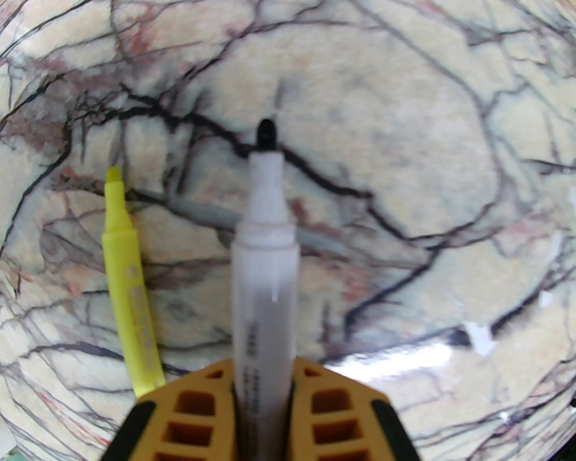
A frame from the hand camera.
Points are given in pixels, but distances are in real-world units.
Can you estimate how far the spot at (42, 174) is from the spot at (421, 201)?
My estimate is 17.6cm.
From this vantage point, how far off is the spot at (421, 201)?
Close to 10.7cm.
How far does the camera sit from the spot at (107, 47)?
Its depth is about 11.4cm.
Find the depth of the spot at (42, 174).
I'd estimate 11.8cm.
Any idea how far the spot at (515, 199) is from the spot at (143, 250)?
They're about 17.2cm apart.
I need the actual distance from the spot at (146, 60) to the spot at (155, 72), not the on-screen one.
The distance is about 1.0cm.
